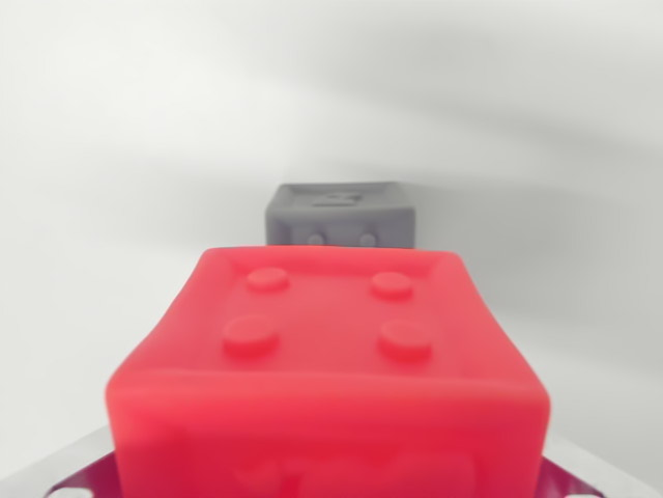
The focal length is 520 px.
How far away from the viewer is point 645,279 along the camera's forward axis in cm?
25.3

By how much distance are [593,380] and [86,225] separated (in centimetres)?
26.0

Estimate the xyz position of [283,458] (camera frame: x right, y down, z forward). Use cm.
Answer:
(-0.8, 2.8, 7.0)

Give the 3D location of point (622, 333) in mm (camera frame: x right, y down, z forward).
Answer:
(139, 41, 261)

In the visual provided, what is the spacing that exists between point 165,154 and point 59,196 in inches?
2.12

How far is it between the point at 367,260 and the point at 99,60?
18.4 centimetres

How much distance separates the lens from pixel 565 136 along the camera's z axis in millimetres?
234

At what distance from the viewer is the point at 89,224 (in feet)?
0.810

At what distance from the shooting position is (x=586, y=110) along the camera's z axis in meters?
0.231

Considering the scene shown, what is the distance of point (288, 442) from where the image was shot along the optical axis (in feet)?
0.228

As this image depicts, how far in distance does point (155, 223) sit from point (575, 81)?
0.649 ft

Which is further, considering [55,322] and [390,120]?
[55,322]

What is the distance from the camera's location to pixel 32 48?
0.738 ft

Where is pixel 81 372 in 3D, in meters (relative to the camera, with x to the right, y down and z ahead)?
(-0.132, 0.062, 0.269)

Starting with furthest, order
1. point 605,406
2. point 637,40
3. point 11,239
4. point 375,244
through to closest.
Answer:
point 605,406, point 11,239, point 637,40, point 375,244

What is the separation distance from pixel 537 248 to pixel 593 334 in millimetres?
55

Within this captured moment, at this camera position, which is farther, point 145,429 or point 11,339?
point 11,339

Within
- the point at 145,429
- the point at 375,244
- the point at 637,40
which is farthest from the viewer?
the point at 637,40

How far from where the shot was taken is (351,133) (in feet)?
0.768

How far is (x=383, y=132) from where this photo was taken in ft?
0.767

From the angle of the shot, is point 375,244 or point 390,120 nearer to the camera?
point 375,244

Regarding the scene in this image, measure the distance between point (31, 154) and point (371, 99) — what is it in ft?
0.506

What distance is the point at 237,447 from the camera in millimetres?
70
